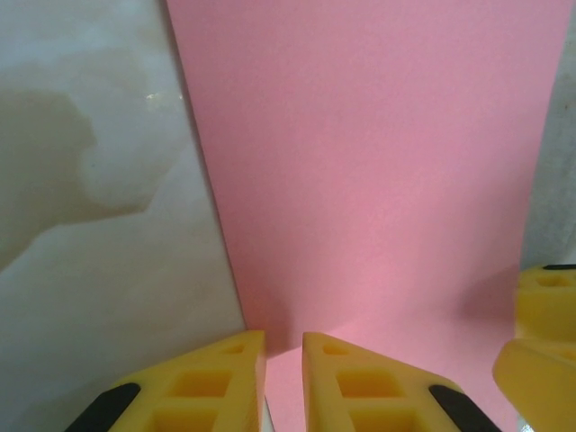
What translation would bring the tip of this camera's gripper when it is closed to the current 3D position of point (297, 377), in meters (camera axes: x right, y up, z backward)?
(0.004, -0.012, -0.009)

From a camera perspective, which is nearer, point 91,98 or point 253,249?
point 91,98

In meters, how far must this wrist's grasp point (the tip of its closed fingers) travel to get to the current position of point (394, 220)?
0.046

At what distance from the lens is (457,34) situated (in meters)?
0.091

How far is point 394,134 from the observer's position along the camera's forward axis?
9.0cm

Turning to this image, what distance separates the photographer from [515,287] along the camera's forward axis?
132mm

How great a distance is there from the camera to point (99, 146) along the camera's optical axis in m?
0.063

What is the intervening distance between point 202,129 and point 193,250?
0.026 metres

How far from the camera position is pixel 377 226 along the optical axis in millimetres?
96

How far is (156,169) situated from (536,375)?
97 mm

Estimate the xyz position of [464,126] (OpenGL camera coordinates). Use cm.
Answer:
(5.3, 2.7, -10.3)

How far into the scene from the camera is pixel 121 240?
2.73 inches

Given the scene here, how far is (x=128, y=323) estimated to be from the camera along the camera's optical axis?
75 millimetres

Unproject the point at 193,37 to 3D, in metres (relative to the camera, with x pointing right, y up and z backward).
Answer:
(-0.017, 0.034, -0.065)

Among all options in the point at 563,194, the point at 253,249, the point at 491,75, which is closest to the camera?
the point at 253,249

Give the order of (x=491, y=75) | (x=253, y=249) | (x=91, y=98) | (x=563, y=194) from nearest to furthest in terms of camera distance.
(x=91, y=98) < (x=253, y=249) < (x=491, y=75) < (x=563, y=194)

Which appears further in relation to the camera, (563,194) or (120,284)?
(563,194)

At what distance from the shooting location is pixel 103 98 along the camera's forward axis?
0.061 m

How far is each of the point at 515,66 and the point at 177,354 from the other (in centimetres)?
13.1

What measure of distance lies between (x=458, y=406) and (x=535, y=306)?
8.9cm

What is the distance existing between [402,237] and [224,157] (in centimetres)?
5.7

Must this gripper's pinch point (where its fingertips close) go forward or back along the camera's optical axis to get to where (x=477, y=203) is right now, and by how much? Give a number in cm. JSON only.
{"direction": "forward", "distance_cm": 2.0}

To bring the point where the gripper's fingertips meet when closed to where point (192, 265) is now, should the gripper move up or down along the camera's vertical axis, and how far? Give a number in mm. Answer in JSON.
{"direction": "up", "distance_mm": 24}

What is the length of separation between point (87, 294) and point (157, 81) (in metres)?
0.043

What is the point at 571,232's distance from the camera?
0.181 metres

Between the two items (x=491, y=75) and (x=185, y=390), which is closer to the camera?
(x=185, y=390)

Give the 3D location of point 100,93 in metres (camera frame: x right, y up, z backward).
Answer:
(-0.031, 0.022, -0.061)
